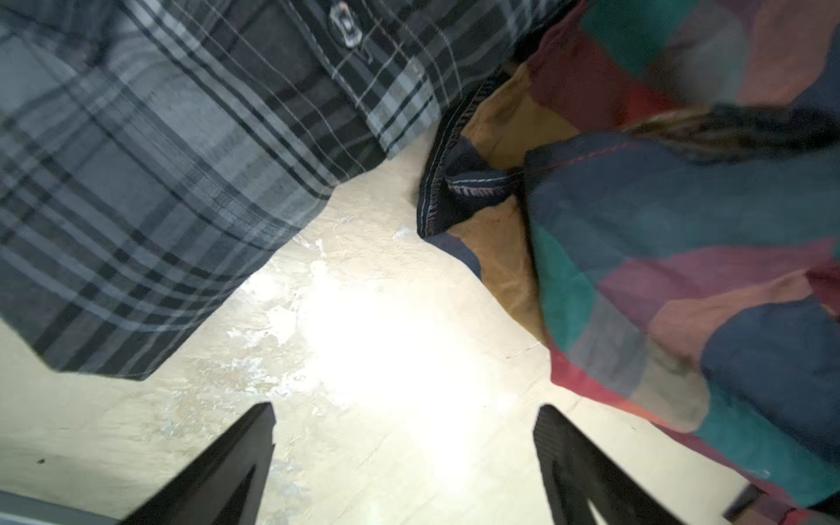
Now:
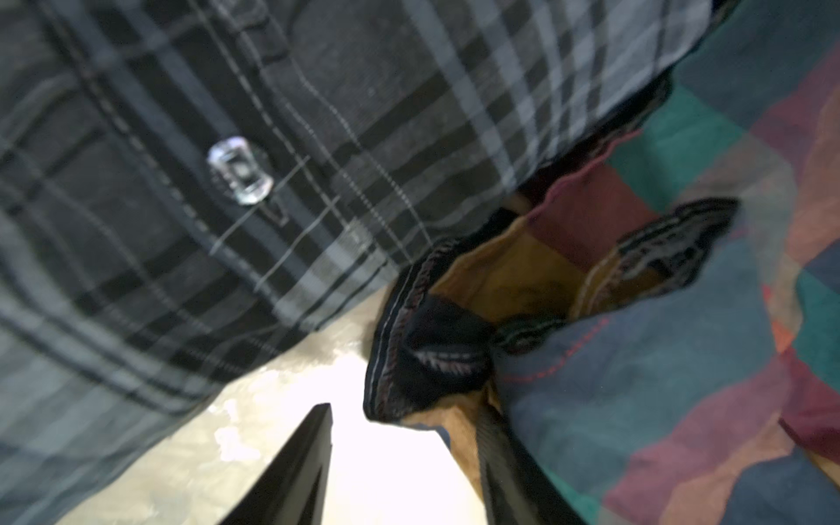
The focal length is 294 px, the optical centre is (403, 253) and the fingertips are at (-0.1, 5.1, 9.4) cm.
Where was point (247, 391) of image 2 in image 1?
[332, 232]
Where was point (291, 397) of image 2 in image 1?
[362, 237]
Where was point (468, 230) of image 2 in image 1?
[485, 72]
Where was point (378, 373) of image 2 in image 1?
[425, 210]
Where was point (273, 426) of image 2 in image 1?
[352, 260]
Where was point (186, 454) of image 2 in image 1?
[289, 281]
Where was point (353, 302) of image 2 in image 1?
[410, 131]
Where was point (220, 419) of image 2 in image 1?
[314, 254]
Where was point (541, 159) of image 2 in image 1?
[534, 16]
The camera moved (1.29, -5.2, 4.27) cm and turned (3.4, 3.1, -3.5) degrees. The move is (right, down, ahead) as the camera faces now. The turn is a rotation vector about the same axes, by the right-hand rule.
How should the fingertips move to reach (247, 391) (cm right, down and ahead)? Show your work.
Same point in image 1: (332, 232)
Lens distortion: small
With the camera's turn undone = (332, 232) rotated by (-3.4, -3.1, 3.5) degrees = (316, 244)
Disparity in y = 244 − 391 = -147 px
Pixels from centre = 244 − 253 = -9 px
Depth = (focal length × move down − pixels from centre × move ahead) ÷ disparity = (294 × (-5.2) − (-9) × 4.27) ÷ (-147) = (-1528.8 − (-38.43)) ÷ (-147) = -1490.37 ÷ (-147) = 10.1 cm
Right of the camera ≈ -5.3 cm
Down from the camera ≈ 4.4 cm
Offset = (right, down, depth) − fingertips = (-5.3, 4.4, 10.1) − (-0.1, 5.1, 9.4) = (-5.2, -0.7, 0.7) cm
Between the fingers? no
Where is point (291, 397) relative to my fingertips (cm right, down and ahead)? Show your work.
Same point in image 1: (362, 237)
Lens distortion: small
With the camera's turn undone = (362, 237) rotated by (-3.4, -3.1, 3.5) degrees = (346, 251)
Disparity in y = 251 − 397 = -146 px
Pixels from centre = 251 − 253 = -2 px
Depth = (focal length × move down − pixels from centre × move ahead) ÷ disparity = (294 × (-5.2) − (-2) × 4.27) ÷ (-146) = (-1528.8 − (-8.54)) ÷ (-146) = -1520.26 ÷ (-146) = 10.4 cm
Right of the camera ≈ -3.9 cm
Down from the camera ≈ 4.8 cm
Offset = (right, down, depth) − fingertips = (-3.9, 4.8, 10.4) − (-0.1, 5.1, 9.4) = (-3.8, -0.3, 1.0) cm
Between the fingers? maybe
